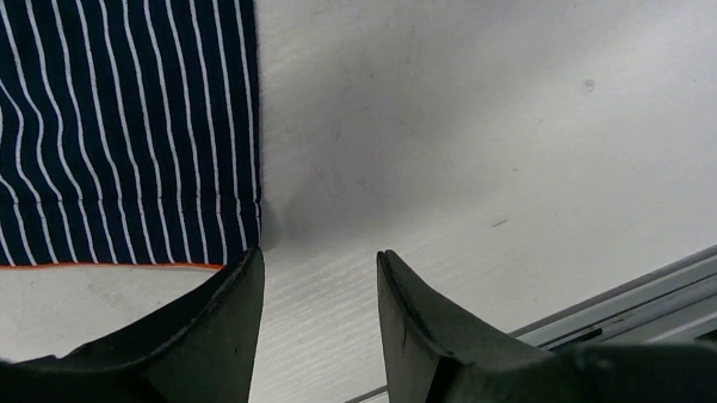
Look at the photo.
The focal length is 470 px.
does the gripper need to shift right to line up with the underwear seen at (100,92) -> nope
How far away along the pointing direction is the underwear seen at (100,92) from the gripper fingertips? Answer in a sentence. -> The remaining forward travel before the fingers are even with the underwear seen at (100,92) is 3.8 centimeters.
